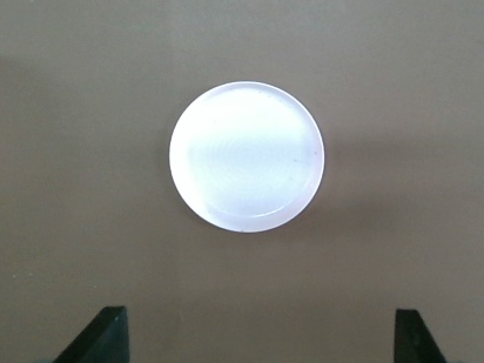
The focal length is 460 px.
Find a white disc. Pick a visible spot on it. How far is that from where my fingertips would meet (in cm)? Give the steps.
Where the fingertips would meet: at (266, 320), depth ≈ 16.4 cm
White disc: at (248, 152), depth ≈ 55.9 cm
Forward = object depth − fingertip depth = 55.9 − 16.4 = 39.5 cm
Right of the fingertips ≈ -4.8 cm
Down from the fingertips ≈ -6.3 cm
Straight-line distance = √(forward² + right² + down²) = √(39.5² + (-4.8)² + (-6.3)²) = 40.3 cm
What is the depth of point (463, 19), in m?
0.539
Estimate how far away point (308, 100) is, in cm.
55.2
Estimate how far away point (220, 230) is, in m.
0.581
